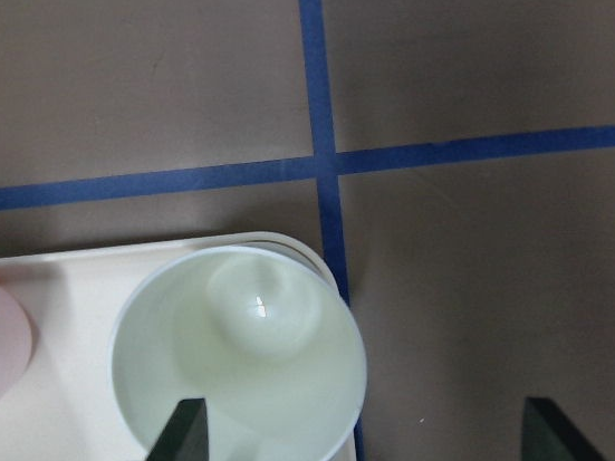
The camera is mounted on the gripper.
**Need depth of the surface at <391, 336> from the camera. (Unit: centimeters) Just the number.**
24.0

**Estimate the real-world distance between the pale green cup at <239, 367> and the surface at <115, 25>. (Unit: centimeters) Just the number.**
16.0

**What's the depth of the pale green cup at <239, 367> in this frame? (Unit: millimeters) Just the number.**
236

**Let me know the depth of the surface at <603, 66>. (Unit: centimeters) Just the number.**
22.4

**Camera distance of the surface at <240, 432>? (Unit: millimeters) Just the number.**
192

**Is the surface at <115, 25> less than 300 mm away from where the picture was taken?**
Yes

